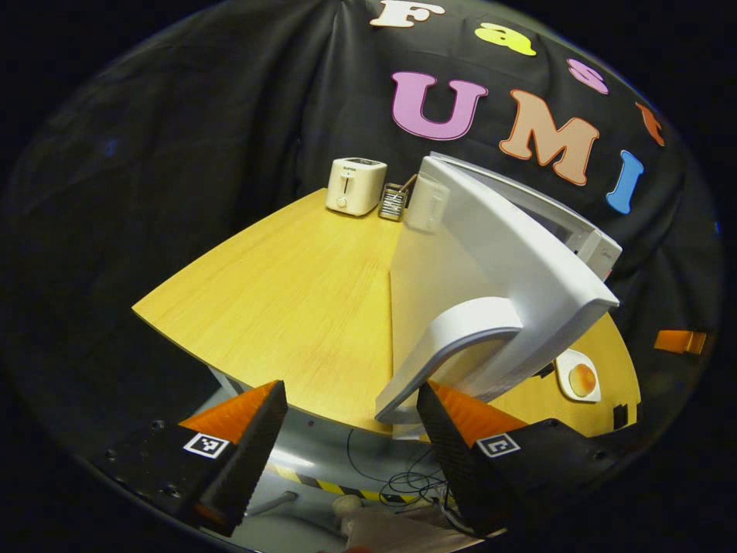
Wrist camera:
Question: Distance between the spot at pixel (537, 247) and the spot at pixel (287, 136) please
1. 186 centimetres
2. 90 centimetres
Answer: 2

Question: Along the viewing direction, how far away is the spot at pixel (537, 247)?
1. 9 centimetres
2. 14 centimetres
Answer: 1

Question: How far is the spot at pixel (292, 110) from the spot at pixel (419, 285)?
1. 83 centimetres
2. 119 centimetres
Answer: 1

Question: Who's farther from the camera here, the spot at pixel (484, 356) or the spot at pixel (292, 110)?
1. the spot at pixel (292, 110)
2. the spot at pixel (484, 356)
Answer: 1

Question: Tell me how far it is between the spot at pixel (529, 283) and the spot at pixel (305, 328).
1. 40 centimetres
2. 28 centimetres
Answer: 2

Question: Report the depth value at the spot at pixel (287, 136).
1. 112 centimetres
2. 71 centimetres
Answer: 2

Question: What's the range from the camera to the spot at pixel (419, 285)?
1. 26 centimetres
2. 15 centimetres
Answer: 1

